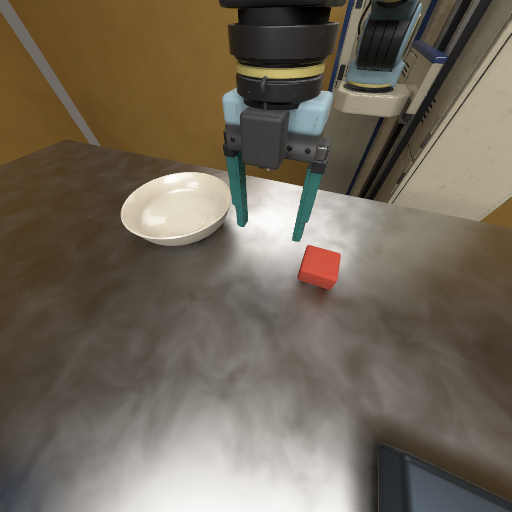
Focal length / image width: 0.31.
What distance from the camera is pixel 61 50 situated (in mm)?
1834

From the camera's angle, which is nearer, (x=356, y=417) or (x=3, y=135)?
(x=356, y=417)

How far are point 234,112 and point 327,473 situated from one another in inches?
12.22

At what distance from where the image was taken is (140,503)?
14.7 cm

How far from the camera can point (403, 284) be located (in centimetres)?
26.3

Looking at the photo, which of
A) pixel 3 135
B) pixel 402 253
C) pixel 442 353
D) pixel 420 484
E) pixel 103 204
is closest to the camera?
pixel 420 484

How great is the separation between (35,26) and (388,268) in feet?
11.657

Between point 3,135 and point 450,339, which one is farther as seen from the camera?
point 3,135

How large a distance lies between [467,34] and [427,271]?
1.828 feet

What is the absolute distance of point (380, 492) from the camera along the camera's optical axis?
144 millimetres

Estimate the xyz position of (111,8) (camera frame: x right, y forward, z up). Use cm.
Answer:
(-115.2, 144.6, 197.2)

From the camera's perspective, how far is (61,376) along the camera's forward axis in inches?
7.84

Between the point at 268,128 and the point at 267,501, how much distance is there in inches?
11.30

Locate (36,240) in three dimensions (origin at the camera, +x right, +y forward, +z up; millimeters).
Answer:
(-390, 322, 28)

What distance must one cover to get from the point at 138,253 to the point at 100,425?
215 millimetres

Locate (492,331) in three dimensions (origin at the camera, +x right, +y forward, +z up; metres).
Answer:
(0.291, 0.223, -0.093)

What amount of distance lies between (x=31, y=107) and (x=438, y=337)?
361.3cm

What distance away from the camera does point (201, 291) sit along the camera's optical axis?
0.851 ft

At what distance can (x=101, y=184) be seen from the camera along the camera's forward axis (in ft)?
1.408

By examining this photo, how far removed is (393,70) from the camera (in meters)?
0.512

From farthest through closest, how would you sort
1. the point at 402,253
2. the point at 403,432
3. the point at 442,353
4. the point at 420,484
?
the point at 402,253, the point at 442,353, the point at 403,432, the point at 420,484

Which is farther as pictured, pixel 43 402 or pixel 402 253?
pixel 402 253

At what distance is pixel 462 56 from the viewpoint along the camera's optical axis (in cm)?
40.4
